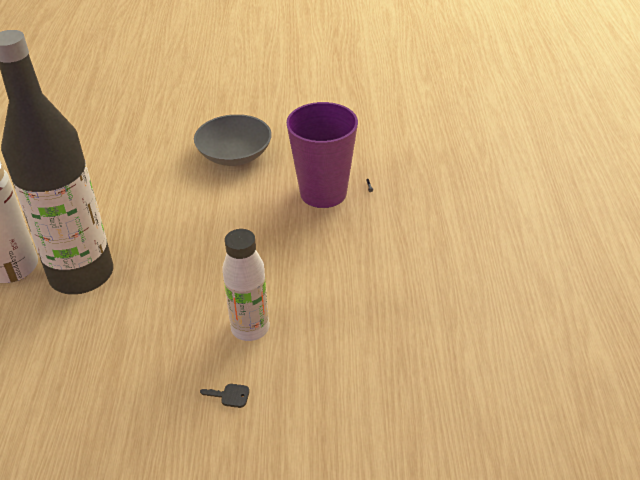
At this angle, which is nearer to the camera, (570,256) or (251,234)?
(251,234)

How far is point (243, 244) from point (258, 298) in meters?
0.070

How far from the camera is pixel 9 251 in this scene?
2.866ft

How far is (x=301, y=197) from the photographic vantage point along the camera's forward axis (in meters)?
1.009

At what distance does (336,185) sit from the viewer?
3.187 feet

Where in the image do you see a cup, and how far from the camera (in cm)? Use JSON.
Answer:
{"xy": [322, 158], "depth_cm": 93.1}

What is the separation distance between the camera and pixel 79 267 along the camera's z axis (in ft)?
2.846

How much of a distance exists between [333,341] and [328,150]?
0.757ft

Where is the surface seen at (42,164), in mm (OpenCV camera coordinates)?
(-273, -74, 769)

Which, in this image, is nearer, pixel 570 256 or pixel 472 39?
pixel 570 256

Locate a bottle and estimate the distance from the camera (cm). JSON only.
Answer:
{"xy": [51, 178], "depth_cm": 78.3}

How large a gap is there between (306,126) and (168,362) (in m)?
0.348

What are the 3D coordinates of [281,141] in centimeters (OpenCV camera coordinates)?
(-5.4, -13.9, 110.5)

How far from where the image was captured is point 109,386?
796 millimetres

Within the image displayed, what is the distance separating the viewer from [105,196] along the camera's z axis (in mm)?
1022

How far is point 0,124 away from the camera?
3.770 feet

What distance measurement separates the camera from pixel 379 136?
1.110m

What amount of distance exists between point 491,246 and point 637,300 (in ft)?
0.567

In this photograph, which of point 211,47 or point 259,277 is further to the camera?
point 211,47
